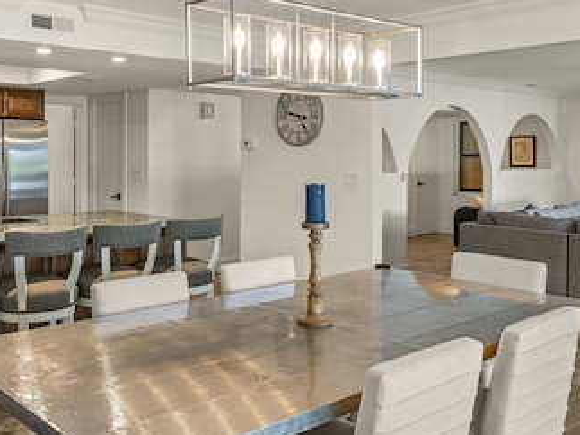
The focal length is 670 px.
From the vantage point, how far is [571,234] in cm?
596

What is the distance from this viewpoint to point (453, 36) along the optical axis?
467cm

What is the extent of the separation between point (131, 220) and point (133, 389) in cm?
289

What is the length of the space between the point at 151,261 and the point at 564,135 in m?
8.00

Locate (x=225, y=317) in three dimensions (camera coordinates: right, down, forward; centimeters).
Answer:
(-25, 37, 253)

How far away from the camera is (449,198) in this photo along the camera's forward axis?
11.7 metres

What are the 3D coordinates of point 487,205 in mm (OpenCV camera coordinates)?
(2303, -161, 8441)

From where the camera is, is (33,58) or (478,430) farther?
(33,58)

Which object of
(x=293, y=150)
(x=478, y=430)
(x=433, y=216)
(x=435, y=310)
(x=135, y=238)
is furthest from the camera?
(x=433, y=216)

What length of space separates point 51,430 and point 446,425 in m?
1.02

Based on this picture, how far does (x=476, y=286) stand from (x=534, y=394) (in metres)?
0.96

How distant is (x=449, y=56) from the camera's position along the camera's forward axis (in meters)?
4.75

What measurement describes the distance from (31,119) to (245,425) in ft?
18.5

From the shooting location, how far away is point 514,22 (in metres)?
4.40

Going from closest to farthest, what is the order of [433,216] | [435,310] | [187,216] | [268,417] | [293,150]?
1. [268,417]
2. [435,310]
3. [293,150]
4. [187,216]
5. [433,216]

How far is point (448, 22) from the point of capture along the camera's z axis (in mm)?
4674

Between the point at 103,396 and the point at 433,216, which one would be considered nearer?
the point at 103,396

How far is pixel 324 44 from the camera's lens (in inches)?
105

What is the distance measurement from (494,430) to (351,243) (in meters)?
3.69

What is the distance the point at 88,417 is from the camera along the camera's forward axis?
1560mm

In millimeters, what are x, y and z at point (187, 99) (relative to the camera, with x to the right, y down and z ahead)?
(-1158, -1328, 7436)

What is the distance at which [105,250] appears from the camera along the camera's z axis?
3803 millimetres

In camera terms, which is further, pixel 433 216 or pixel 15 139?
pixel 433 216
